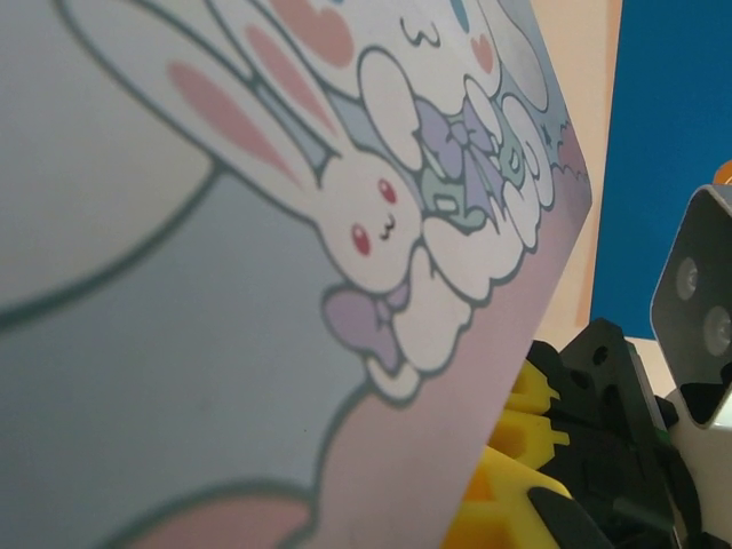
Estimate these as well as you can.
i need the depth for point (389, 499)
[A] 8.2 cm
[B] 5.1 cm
[B] 5.1 cm
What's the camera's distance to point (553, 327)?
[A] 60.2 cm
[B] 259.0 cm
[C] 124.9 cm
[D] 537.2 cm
[A] 60.2 cm
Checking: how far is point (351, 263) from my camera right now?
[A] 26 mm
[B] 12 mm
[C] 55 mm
[C] 55 mm
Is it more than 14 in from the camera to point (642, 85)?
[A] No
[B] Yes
[B] Yes
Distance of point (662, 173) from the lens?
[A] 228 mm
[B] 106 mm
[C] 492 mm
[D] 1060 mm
[C] 492 mm
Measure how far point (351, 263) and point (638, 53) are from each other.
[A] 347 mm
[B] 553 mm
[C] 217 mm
[B] 553 mm
